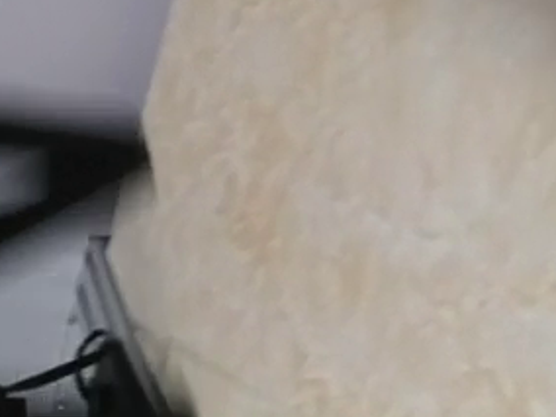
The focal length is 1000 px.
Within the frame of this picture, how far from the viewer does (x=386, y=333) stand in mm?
348

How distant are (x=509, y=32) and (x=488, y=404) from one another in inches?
4.54

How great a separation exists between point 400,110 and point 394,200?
0.03 meters

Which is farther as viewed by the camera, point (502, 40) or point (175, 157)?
point (175, 157)

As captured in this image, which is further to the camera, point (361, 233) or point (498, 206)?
point (361, 233)

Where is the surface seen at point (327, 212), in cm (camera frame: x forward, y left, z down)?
(40.1, -2.0, 0.2)

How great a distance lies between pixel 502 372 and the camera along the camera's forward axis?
28.6cm

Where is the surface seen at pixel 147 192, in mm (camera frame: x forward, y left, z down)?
(634, 82, -10)

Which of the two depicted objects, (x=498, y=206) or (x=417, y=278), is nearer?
(x=498, y=206)

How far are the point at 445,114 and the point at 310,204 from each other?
0.10 metres

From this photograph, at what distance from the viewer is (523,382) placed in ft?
0.91

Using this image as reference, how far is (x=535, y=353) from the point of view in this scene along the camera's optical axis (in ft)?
0.90

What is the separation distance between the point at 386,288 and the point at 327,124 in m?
0.09

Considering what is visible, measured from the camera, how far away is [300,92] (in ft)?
1.45

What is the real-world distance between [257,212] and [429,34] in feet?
0.49

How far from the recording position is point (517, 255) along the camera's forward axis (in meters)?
0.29

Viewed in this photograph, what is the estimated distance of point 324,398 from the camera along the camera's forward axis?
0.39 metres

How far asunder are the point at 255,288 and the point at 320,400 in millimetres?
85

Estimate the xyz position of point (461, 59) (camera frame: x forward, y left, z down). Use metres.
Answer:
(0.329, -0.060, -0.050)

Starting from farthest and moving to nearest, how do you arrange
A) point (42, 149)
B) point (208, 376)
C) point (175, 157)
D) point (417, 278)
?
point (175, 157), point (208, 376), point (417, 278), point (42, 149)

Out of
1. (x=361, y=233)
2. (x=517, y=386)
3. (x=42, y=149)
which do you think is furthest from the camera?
(x=361, y=233)

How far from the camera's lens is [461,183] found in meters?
0.32

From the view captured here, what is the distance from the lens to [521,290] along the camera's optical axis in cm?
28.3
